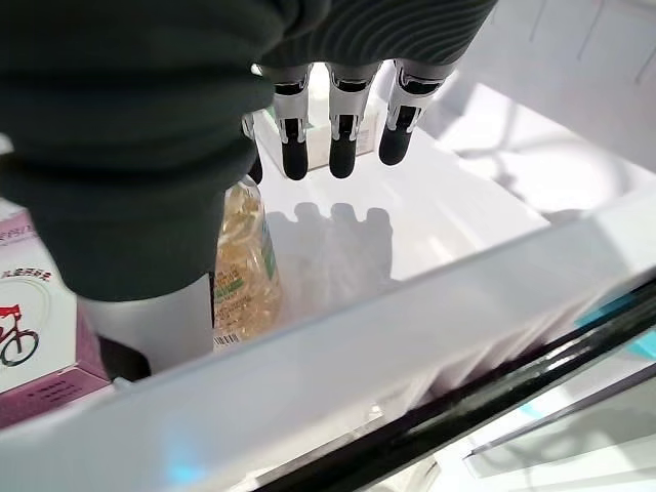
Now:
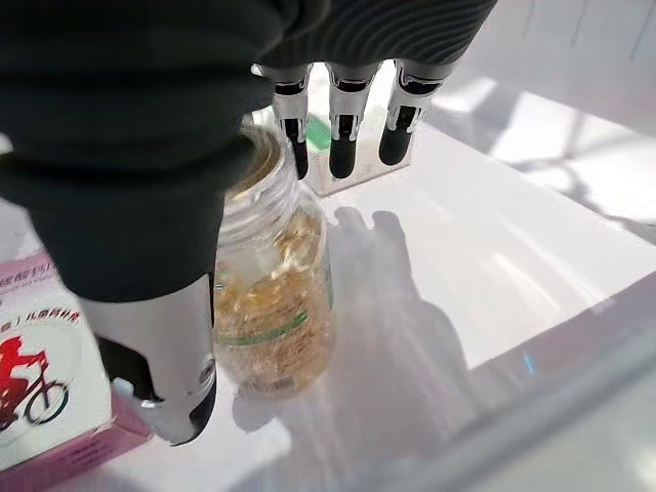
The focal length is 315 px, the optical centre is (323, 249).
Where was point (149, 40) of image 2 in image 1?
on the gripper
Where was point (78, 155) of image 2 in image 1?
on the gripper
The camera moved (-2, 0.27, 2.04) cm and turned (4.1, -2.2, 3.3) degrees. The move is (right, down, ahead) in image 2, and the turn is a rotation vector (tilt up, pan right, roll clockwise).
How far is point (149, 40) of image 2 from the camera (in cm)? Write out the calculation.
Match in image 1: it moves with the camera, so can't triangulate
Estimated depth ≈ 4.0 cm
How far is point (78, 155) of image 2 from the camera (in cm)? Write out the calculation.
Match in image 1: it moves with the camera, so can't triangulate
Estimated depth ≈ 4.2 cm
